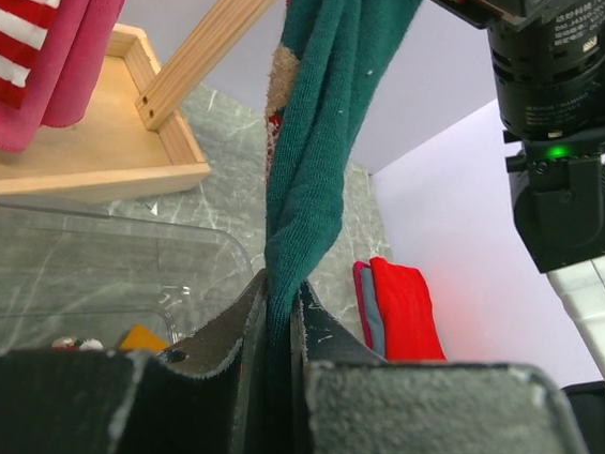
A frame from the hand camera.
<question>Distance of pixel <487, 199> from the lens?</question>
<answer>0.900 meters</answer>
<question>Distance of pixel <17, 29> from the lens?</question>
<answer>0.308 meters</answer>
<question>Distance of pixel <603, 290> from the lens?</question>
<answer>0.265 meters</answer>
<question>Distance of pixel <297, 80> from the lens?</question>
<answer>0.123 meters</answer>
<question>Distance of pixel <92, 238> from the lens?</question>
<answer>0.466 meters</answer>
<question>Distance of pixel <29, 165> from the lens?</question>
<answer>0.444 meters</answer>
